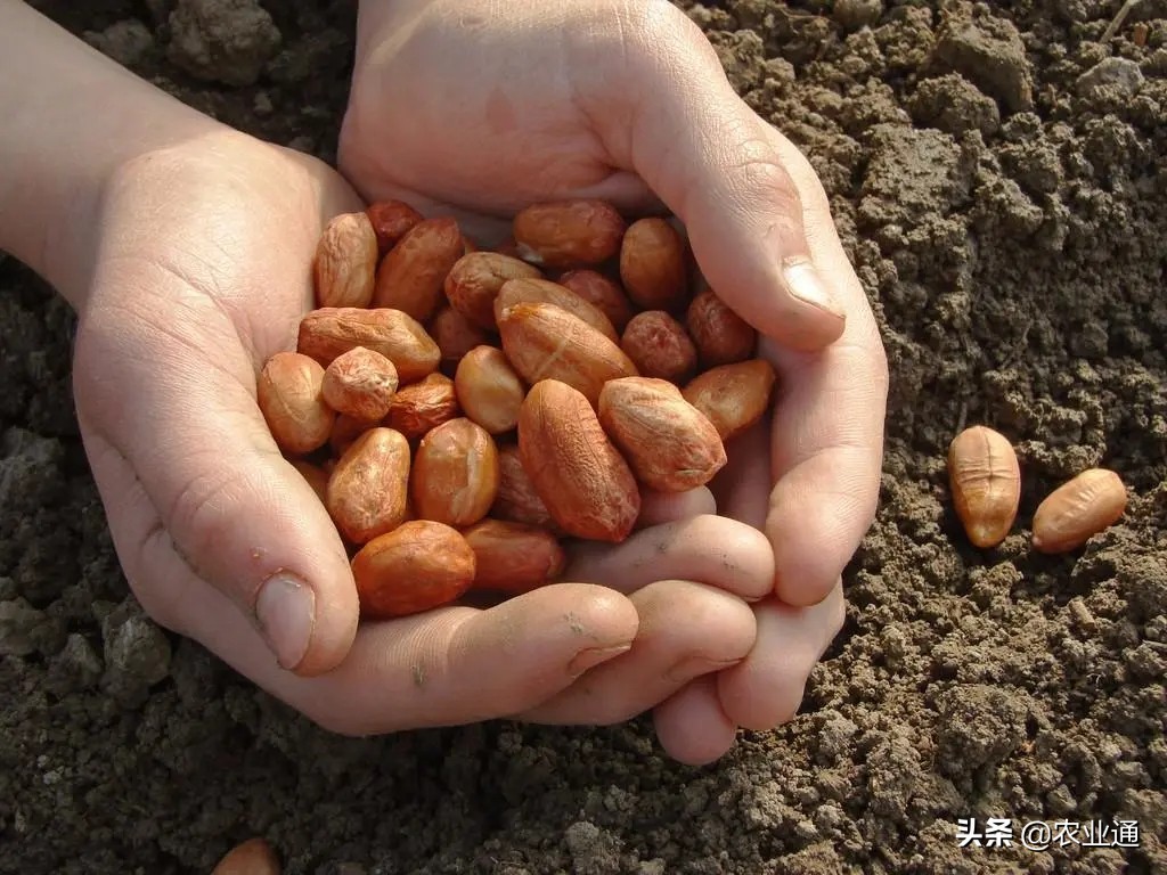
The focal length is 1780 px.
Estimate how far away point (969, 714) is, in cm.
23.0
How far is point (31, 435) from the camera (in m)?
0.265
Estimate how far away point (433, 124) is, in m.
0.262
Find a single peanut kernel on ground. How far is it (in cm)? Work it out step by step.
Position in the image: (984, 484)
Edges: (978, 426), (990, 546)
Apparent span = √((990 - 978)² + (546 - 426)²) = 121 px
True span ≈ 1.8 cm
Distance from the camera = focal length · true span / apparent span = 1780 · 1.8 / 121 = 26.5 cm
